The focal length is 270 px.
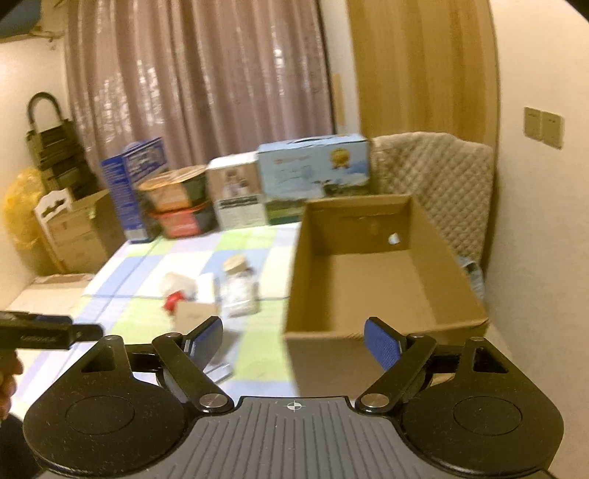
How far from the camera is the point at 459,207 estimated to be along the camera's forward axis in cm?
75.6

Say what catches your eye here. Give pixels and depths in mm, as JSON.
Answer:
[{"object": "cardboard box", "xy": [382, 287], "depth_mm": 477}]

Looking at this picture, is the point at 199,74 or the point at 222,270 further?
the point at 199,74

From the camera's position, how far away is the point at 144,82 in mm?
1305

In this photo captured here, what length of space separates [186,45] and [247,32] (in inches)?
14.50

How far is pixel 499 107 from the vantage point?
0.62m

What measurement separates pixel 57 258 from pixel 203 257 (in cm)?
128.5

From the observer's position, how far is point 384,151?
27.67 inches

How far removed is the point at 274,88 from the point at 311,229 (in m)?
1.20

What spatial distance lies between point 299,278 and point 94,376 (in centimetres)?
33.7

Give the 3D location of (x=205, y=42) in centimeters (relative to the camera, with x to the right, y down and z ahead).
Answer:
(-51.6, -123.4, 118.0)

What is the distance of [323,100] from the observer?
137.7 centimetres

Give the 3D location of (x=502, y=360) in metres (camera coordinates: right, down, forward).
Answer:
(0.065, 0.033, 0.064)

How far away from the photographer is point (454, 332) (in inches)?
8.61

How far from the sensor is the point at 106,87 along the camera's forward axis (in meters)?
1.29

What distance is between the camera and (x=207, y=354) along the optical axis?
0.10 meters

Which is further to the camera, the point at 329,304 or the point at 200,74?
the point at 200,74

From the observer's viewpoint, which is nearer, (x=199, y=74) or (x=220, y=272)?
(x=220, y=272)
